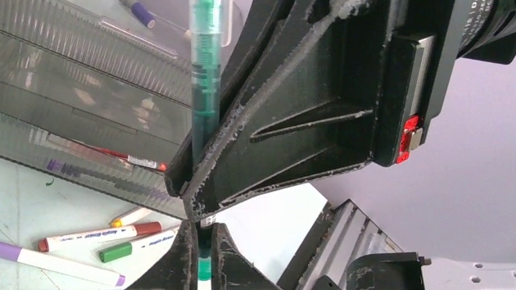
the white marker near (53, 243) lateral offset from the fingertips ... Left: 5.5 inches
the white marker near (53, 243) along-axis offset from the fingertips ... 3.1 inches
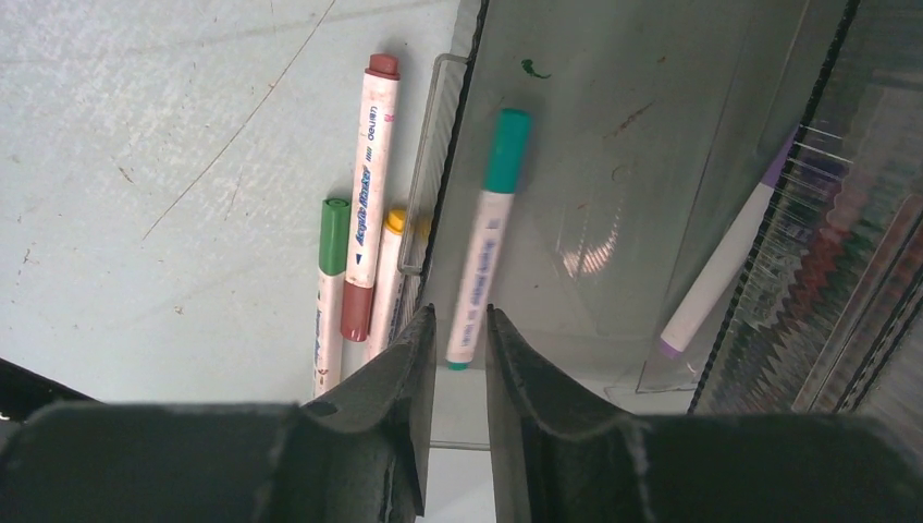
the marker near (514, 122) lateral offset from the fingertips ... Right: 0.8 inches
the marker near (514, 122) along-axis offset from the fingertips ... 2.9 inches
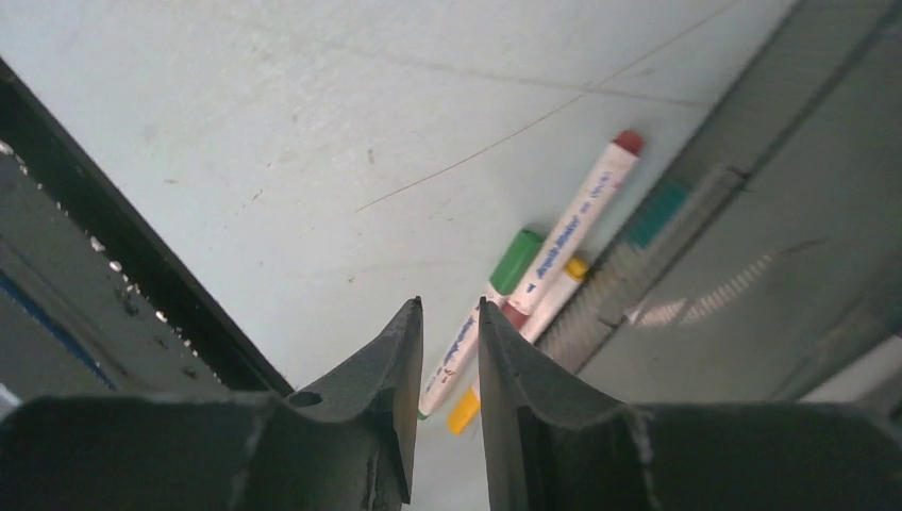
the marker near (524, 247) lateral offset from the fingertips ... Right: 1.3 inches
the marker near (524, 247) along-axis offset from the fingertips ... 2.1 inches
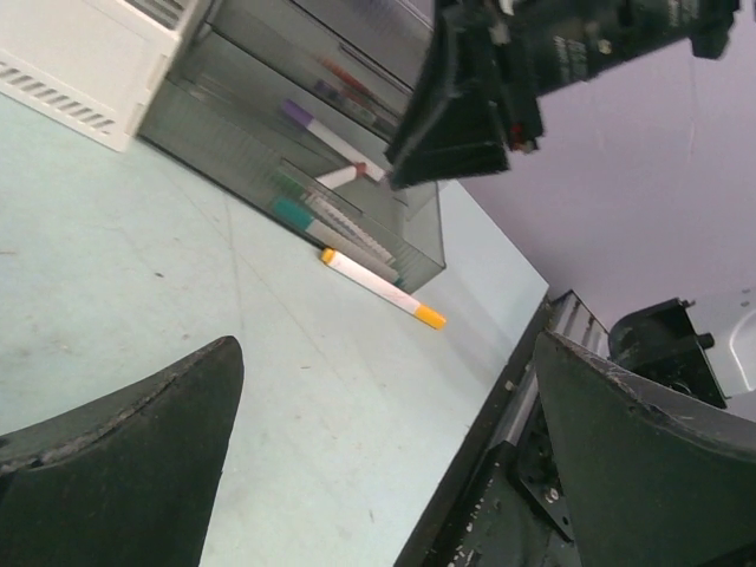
the marker near (346, 266) lateral offset from the fingertips ... Left: 1.3 inches
the marker near (346, 266) along-axis offset from the fingertips ... 7.1 inches
